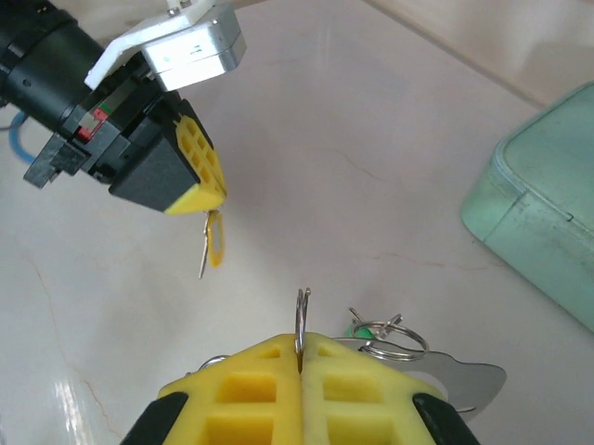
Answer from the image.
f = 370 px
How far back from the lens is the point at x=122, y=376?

305 millimetres, roughly.

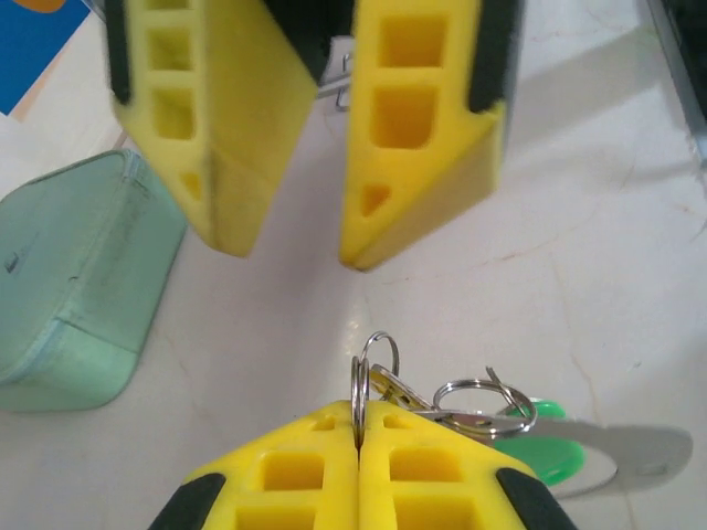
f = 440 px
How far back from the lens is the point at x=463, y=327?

289 millimetres, roughly.

